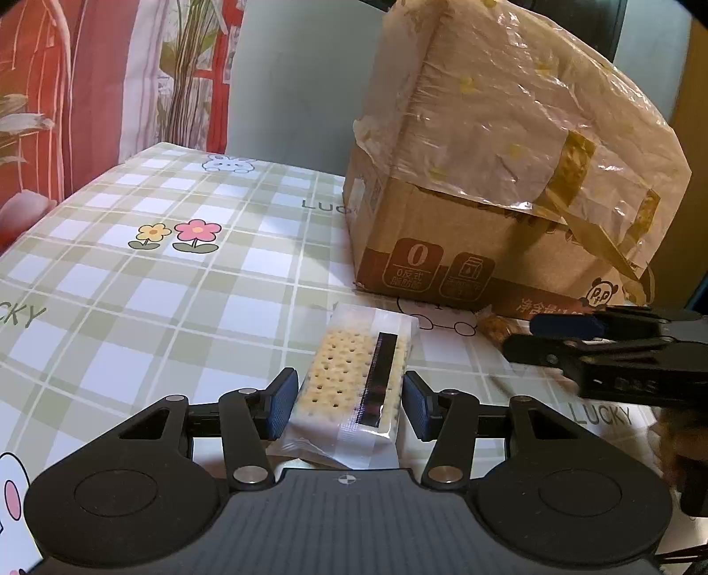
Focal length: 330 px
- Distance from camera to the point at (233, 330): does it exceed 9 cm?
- yes
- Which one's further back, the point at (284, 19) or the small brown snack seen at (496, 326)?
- That would be the point at (284, 19).
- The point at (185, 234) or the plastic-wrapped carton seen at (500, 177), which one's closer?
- Going with the plastic-wrapped carton seen at (500, 177).
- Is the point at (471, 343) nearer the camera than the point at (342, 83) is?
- yes
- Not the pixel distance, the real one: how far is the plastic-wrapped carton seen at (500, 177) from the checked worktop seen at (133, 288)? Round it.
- Best guess: 25 cm.
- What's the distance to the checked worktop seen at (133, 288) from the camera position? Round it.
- Around 19 cm.
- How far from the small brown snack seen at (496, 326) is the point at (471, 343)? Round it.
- Estimated: 3 cm.
